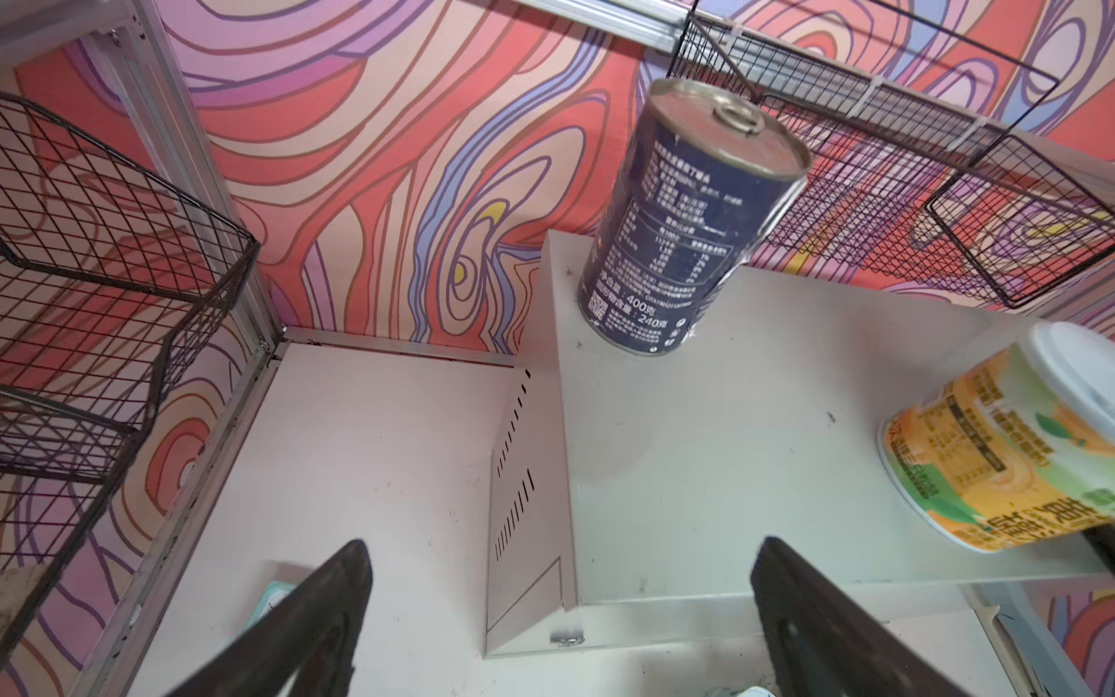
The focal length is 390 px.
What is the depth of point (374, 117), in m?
0.398
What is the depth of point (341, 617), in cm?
8.3
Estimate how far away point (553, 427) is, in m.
0.201
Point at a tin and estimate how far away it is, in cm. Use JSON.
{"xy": [710, 182], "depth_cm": 14.9}
